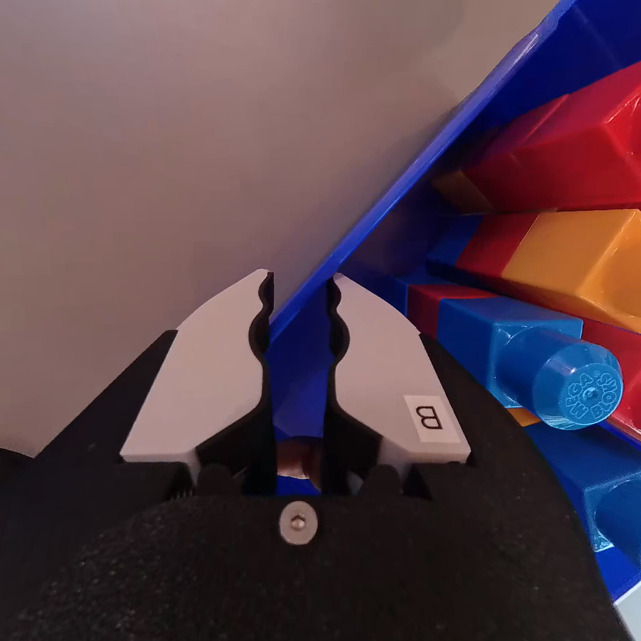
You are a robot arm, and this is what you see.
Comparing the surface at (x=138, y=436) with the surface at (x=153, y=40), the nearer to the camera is the surface at (x=138, y=436).
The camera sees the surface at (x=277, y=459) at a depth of 19 centimeters.
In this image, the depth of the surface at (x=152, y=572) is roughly 5 centimeters.
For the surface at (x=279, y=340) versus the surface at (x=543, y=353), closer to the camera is the surface at (x=543, y=353).
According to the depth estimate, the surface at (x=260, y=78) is 18 centimeters from the camera.
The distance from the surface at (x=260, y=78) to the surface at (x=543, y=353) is 20 centimeters.
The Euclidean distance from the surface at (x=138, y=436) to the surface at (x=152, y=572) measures 3 centimeters.
